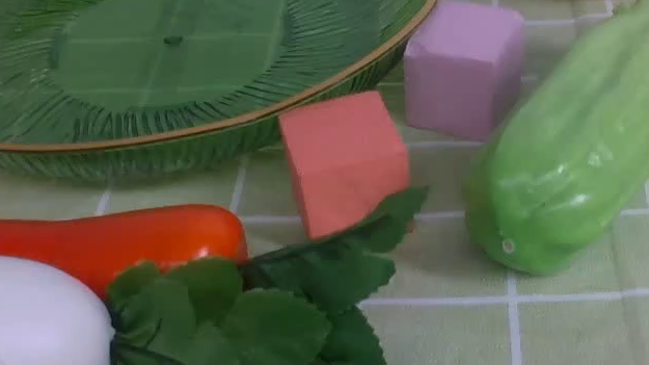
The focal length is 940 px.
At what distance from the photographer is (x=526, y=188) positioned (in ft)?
0.865

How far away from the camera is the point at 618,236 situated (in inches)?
11.79

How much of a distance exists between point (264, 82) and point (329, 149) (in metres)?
0.102

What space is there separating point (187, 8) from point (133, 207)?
0.134 meters

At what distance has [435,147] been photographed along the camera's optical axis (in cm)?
34.6

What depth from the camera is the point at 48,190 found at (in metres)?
0.353

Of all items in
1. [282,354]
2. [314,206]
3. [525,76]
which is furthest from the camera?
[525,76]

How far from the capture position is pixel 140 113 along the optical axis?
0.382m

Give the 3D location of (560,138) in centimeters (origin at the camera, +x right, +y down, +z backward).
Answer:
(6.7, -1.2, -26.7)

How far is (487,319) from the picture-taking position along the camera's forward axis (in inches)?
11.03

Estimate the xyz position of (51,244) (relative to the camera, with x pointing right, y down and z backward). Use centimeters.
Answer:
(-8.0, 1.9, -28.0)

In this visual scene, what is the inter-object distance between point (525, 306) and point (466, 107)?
3.42 inches

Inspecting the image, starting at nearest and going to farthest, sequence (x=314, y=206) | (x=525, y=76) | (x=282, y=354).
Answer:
(x=282, y=354) → (x=314, y=206) → (x=525, y=76)

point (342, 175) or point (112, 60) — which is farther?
point (112, 60)

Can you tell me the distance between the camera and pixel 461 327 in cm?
27.9

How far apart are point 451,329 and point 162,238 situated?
0.089 m

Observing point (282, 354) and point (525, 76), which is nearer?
point (282, 354)

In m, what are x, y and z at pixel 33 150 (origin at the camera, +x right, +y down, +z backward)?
(-0.096, -0.010, -0.316)

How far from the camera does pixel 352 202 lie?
298mm

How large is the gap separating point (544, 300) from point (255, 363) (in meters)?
0.092

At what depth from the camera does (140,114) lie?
38.2cm

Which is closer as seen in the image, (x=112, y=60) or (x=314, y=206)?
(x=314, y=206)
